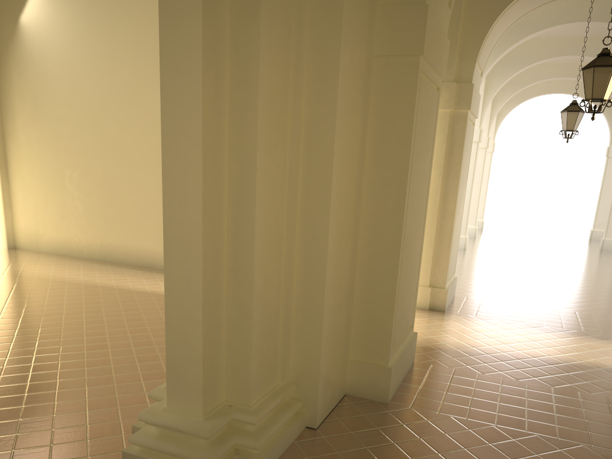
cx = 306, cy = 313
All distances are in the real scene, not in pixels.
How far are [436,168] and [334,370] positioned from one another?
17.6 feet

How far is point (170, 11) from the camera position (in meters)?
3.55

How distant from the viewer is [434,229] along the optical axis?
9567 mm

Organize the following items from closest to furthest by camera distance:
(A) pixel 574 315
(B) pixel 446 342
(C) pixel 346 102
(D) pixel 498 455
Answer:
(C) pixel 346 102
(D) pixel 498 455
(B) pixel 446 342
(A) pixel 574 315

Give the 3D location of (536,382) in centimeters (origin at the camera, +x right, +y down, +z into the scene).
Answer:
(295, 89, 670)

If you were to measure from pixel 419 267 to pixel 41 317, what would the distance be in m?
5.83

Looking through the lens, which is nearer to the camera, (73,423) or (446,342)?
(73,423)

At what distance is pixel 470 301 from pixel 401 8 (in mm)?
6913

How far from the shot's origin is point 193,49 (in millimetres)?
3554

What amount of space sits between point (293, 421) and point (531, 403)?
294cm

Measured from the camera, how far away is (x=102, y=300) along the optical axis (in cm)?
933

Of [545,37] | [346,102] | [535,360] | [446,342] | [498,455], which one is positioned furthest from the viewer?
[545,37]

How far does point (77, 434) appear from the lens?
15.9ft

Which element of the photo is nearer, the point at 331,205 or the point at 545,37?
the point at 331,205

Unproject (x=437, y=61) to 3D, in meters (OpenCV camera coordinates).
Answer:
(1.40, -2.68, 5.58)

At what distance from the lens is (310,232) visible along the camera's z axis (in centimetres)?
473

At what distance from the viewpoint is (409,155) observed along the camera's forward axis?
5.21m

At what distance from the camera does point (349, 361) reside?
592cm

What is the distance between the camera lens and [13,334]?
739cm

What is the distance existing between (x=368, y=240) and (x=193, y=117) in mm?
2461

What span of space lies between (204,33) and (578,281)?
12.7 m

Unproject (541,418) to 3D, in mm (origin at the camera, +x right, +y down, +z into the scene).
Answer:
(2572, 1146, 5710)
